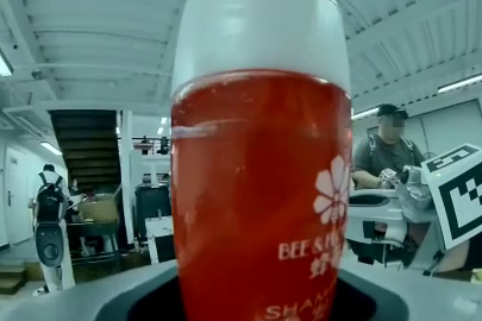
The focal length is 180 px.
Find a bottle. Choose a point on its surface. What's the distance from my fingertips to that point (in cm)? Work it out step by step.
Where the fingertips would meet: at (263, 252), depth ≈ 11.0 cm
Bottle: at (260, 209), depth ≈ 5.6 cm
Ahead = object depth − fingertip depth = 5.6 − 11.0 = -5.4 cm
Right of the fingertips ≈ -0.5 cm
Down from the fingertips ≈ -4.1 cm
Straight-line distance = √(ahead² + right² + down²) = √((-5.4)² + (-0.5)² + (-4.1)²) = 6.8 cm
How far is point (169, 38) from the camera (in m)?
1.647
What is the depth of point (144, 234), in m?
2.576
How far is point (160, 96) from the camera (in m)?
2.587
